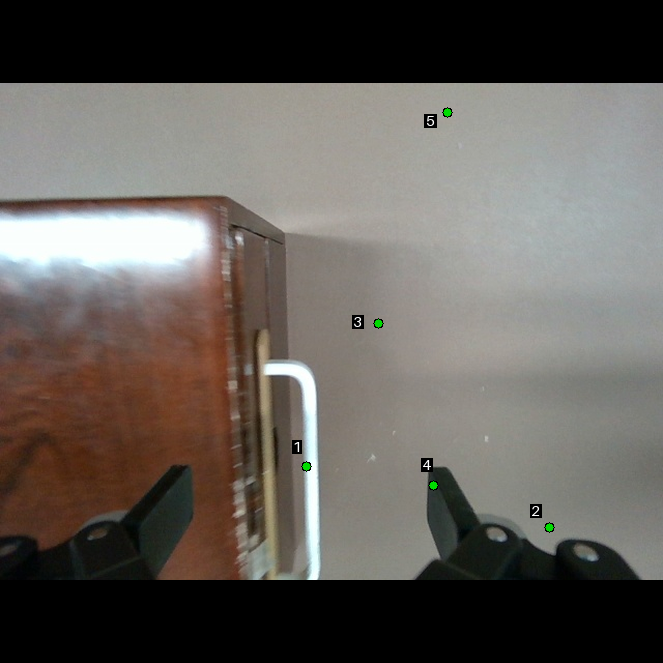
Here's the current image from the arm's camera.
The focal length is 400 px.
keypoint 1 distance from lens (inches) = 10.2
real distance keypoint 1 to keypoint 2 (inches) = 13.1
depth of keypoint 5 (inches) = 14.5
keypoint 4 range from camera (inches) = 5.5
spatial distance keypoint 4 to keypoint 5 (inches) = 13.9
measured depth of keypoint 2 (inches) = 17.2
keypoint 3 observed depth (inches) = 15.8
